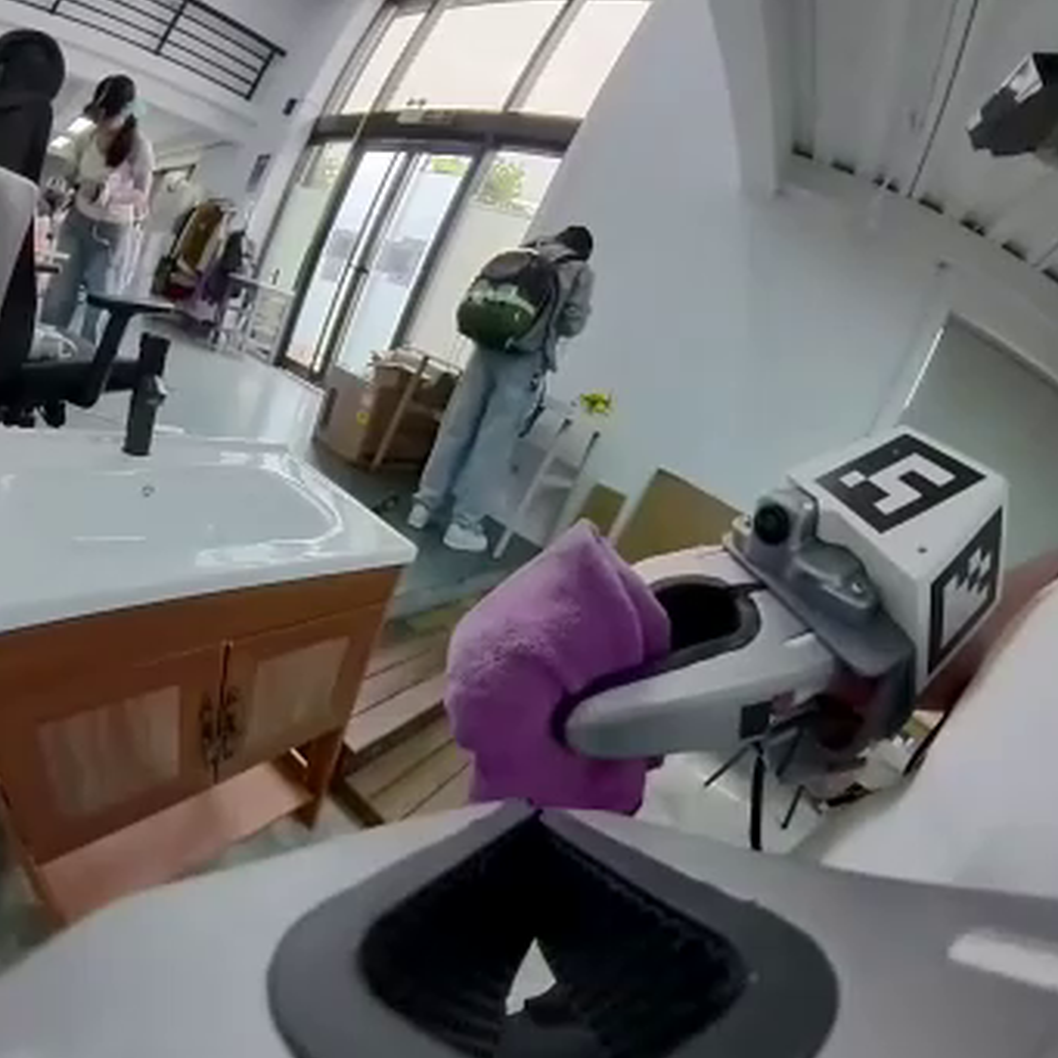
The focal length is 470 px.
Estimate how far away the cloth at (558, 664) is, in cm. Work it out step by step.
Real size ≈ 7.6 cm
Opposite edges: (447, 655), (651, 673)
Apparent size = √((651 - 447)² + (673 - 655)²) = 205 px
Distance = focal length · real size / apparent size = 470 · 7.6 / 205 = 17.4 cm
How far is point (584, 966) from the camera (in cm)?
8.3
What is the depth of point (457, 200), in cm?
333.8
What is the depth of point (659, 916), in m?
0.07
